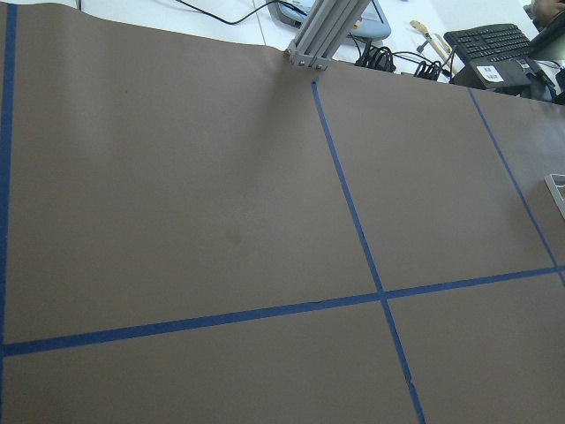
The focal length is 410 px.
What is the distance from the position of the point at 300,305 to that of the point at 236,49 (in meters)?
0.382

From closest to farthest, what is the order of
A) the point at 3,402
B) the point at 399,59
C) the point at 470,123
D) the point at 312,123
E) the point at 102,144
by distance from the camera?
the point at 3,402 < the point at 102,144 < the point at 312,123 < the point at 470,123 < the point at 399,59

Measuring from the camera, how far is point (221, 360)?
397 mm

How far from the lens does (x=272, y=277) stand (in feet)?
1.512

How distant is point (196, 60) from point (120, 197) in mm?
239

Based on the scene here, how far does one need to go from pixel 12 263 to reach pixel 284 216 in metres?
0.284

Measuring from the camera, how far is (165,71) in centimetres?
52.9

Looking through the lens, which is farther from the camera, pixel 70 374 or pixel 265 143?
pixel 265 143

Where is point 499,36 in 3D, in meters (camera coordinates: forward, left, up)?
(1.260, -0.666, 0.548)

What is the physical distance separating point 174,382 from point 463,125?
2.228ft

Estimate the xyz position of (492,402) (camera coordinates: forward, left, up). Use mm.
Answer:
(513, -262, -236)

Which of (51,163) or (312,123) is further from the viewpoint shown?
(312,123)

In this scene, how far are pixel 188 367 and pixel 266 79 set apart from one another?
0.412 metres

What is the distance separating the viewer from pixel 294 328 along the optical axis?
44.5cm

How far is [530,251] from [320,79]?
1.484 ft

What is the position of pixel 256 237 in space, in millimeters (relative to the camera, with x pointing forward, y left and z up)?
(476, 31, -26)

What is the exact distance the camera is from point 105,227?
40.7 centimetres

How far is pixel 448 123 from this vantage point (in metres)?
0.760

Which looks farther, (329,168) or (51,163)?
(329,168)

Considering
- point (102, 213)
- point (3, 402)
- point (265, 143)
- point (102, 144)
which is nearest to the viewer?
point (3, 402)

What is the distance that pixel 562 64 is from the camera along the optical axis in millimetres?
1385

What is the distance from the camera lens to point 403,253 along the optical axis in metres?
0.563

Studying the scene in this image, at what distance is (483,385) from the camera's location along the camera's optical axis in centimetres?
51.9
